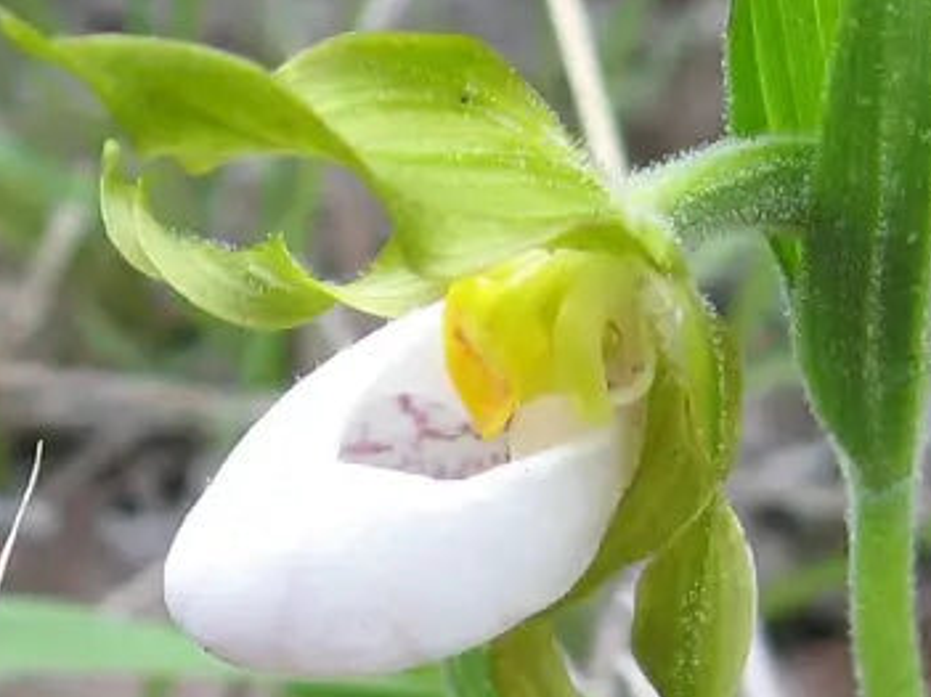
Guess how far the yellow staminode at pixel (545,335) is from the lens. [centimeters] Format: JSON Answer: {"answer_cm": 16.6}
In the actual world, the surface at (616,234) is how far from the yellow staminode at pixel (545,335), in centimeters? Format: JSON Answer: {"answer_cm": 0.6}
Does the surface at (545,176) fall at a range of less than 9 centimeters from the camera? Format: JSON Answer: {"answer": false}
